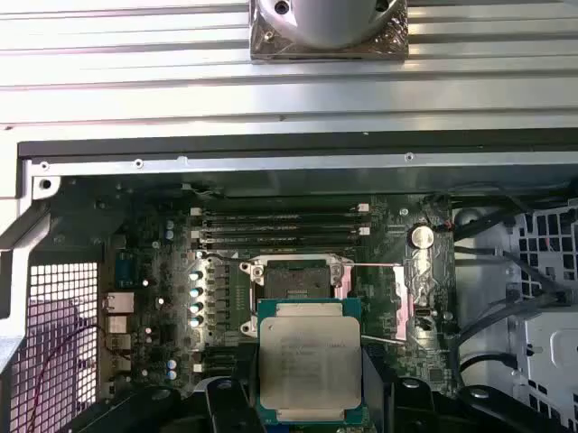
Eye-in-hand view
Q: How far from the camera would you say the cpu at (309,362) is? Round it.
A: 15 centimeters
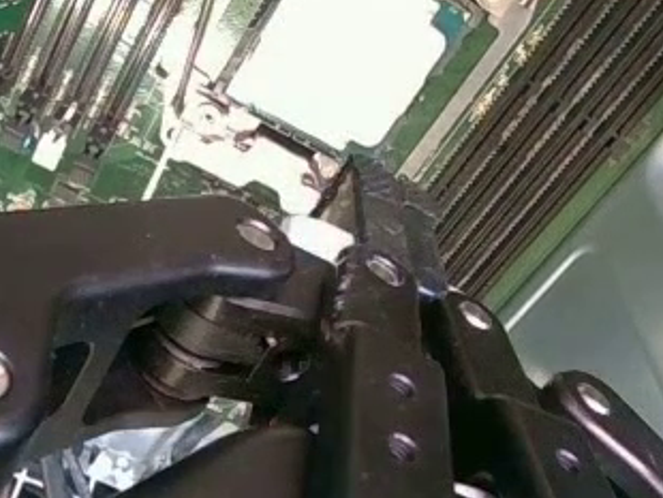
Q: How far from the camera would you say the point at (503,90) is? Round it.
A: 24 centimeters
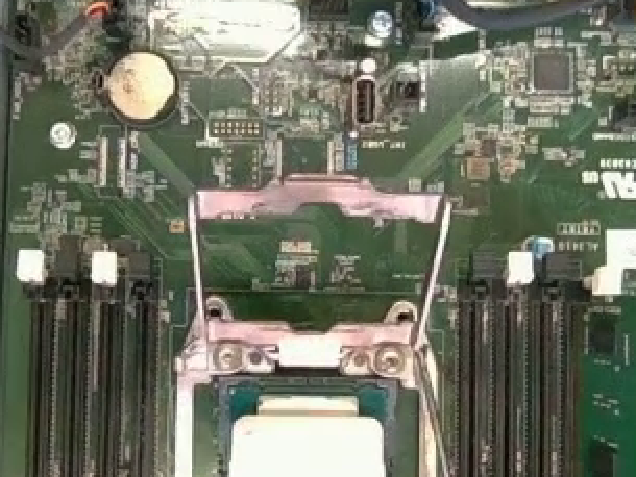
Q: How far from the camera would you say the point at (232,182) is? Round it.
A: 25 centimeters
